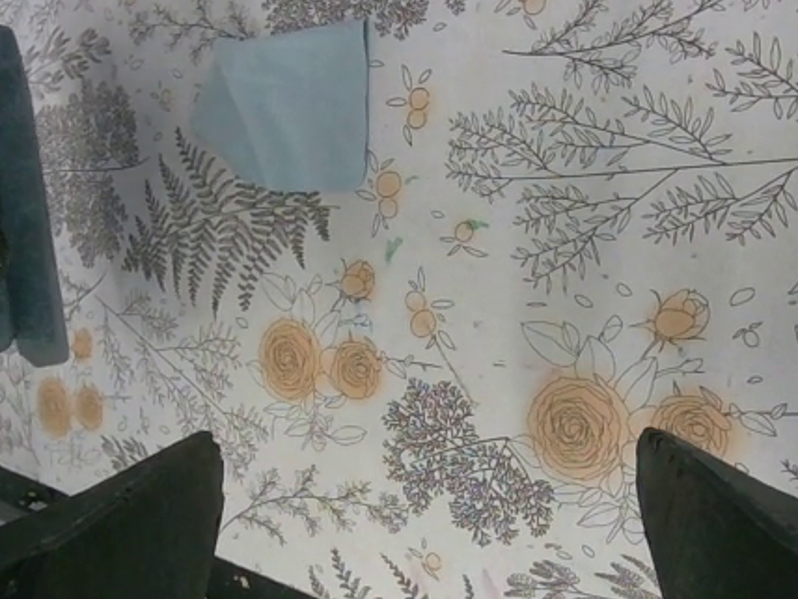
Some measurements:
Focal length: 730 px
Query: Give the horizontal offset in the image from the fingertips to the light blue cloth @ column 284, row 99.
Result: 67 millimeters to the left
Query: How far off is the light blue cloth from whoever took this picture?
Result: 336 millimeters
